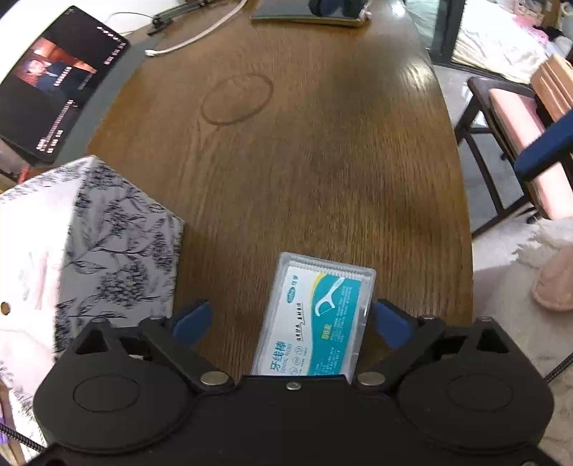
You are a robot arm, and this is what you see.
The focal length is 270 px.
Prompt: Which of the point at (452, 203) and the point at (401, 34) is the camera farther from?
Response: point at (401, 34)

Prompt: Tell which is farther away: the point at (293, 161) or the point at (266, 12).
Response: point at (266, 12)

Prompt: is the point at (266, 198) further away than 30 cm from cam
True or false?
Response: False

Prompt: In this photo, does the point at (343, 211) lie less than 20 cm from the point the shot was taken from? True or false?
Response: True

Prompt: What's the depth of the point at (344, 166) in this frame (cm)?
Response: 16.5

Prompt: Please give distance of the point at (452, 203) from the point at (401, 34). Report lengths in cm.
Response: 20.2

